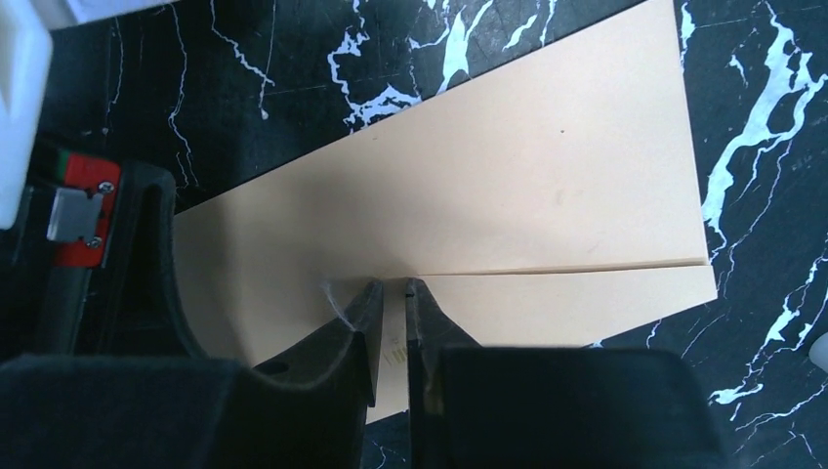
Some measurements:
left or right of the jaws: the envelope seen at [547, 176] right
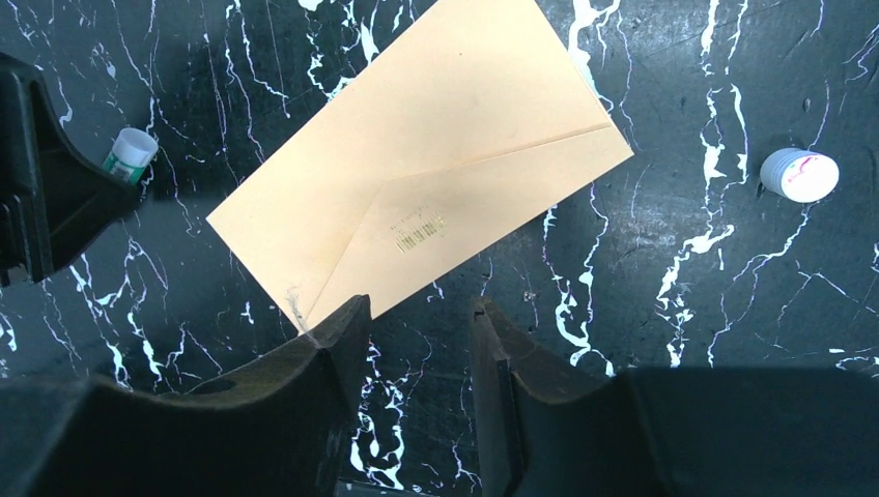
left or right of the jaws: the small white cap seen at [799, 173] right
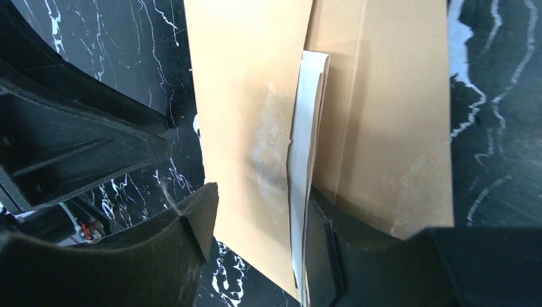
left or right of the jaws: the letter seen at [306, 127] right
